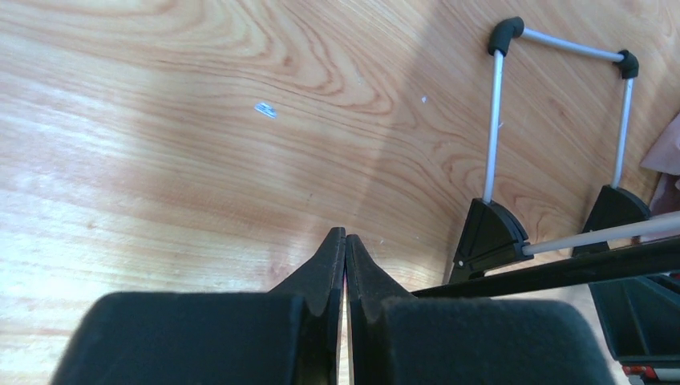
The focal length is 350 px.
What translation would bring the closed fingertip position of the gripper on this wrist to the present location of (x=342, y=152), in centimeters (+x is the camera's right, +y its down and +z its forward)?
(-0.1, -3.9, 1.4)

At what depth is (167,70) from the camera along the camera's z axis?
0.121 meters

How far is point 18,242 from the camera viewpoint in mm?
113

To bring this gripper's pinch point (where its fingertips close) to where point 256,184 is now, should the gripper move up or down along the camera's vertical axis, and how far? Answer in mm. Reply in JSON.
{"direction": "up", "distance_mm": 24}

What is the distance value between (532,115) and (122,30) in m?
0.224

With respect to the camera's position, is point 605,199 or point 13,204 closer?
point 13,204

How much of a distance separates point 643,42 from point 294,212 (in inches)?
11.90

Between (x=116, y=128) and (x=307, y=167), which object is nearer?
(x=116, y=128)

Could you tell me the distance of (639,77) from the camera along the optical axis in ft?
0.905

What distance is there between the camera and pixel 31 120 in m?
0.107

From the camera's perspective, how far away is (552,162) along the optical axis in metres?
0.248

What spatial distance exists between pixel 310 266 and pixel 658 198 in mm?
411

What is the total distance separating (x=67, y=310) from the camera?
0.410ft

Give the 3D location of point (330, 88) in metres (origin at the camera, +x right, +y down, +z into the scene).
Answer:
(-0.007, -0.047, 0.152)

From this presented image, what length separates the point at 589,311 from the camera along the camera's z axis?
34.9 centimetres

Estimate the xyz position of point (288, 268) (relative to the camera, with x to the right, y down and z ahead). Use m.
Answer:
(-0.028, 0.034, 0.165)

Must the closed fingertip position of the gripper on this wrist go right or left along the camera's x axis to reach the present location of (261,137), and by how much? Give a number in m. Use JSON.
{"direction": "left", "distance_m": 0.034}

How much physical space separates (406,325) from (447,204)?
18.2cm

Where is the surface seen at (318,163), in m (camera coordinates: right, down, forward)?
(-0.013, -0.015, 0.159)

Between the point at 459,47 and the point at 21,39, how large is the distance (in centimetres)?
17.7

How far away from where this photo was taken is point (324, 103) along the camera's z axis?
152 mm

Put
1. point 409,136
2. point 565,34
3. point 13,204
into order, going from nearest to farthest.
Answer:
point 13,204, point 409,136, point 565,34

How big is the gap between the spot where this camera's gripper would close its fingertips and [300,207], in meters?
0.027

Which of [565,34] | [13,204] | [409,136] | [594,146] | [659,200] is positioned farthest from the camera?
[659,200]

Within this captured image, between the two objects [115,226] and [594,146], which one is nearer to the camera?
[115,226]

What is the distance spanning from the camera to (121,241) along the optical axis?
12.7 centimetres

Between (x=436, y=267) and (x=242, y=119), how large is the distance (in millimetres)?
147
